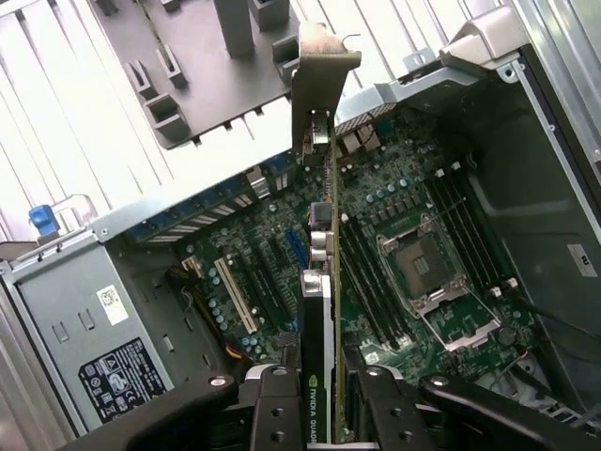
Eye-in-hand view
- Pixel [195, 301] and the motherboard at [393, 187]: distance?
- Estimated: 25 centimetres.
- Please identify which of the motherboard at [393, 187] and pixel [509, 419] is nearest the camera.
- Pixel [509, 419] is the nearer one.
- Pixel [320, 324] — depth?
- The depth is 13 centimetres.
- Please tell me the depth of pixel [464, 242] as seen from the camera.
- Roughly 41 centimetres.
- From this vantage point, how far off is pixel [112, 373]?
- Maybe 26 centimetres.
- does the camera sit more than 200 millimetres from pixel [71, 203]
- yep
